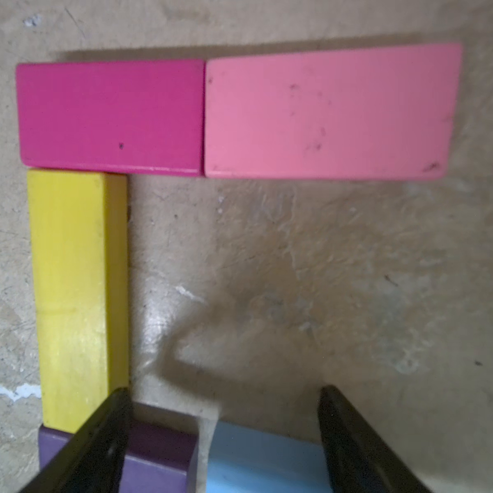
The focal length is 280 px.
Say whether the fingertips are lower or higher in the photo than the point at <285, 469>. higher
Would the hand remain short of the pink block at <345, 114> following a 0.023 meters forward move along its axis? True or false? false
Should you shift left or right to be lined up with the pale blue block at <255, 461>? right
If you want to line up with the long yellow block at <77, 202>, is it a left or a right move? left
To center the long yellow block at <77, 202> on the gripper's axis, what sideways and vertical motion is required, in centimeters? 4.6 centimeters left, 6.0 centimeters up
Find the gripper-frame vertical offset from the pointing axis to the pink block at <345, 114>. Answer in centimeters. 8.4 centimeters up
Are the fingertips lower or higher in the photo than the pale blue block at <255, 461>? higher
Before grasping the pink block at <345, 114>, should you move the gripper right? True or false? true
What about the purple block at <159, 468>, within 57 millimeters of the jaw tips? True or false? true
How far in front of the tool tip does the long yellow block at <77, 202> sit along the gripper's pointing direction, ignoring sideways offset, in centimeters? ~2.1 centimeters
